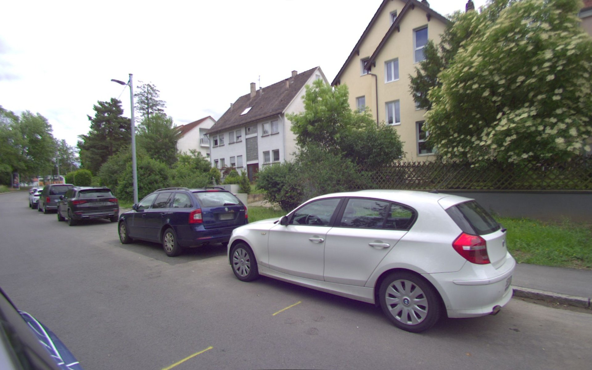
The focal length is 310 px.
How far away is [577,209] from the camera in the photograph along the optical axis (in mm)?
8172

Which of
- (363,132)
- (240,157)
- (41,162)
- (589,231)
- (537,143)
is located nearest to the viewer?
(537,143)

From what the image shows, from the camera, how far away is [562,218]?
8372 mm

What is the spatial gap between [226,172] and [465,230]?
114ft

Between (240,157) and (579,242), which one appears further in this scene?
(240,157)

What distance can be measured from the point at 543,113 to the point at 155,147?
43494mm

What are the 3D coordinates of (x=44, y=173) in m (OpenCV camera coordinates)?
(-60.92, -2.43, 75.94)

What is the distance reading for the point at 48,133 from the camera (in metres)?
78.3

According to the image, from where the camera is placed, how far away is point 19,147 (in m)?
68.0

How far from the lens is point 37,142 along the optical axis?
238ft

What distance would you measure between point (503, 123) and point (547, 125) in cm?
183

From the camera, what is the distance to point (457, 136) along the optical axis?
9895mm

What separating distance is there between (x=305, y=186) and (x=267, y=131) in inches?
816

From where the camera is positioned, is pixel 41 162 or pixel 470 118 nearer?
pixel 470 118

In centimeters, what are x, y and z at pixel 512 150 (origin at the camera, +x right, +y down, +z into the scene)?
(591, -86, 821)

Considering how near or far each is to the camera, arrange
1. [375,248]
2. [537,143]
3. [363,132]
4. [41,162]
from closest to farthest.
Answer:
[375,248]
[537,143]
[363,132]
[41,162]

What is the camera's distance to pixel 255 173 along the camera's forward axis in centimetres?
3273

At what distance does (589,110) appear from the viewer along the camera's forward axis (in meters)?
7.82

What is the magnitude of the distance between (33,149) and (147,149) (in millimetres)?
48479

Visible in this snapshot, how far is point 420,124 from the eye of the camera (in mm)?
20158

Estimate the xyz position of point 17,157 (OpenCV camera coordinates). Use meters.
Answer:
(-60.15, -5.64, 67.55)

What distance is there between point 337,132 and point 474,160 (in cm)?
501

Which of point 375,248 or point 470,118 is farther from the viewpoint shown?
point 470,118
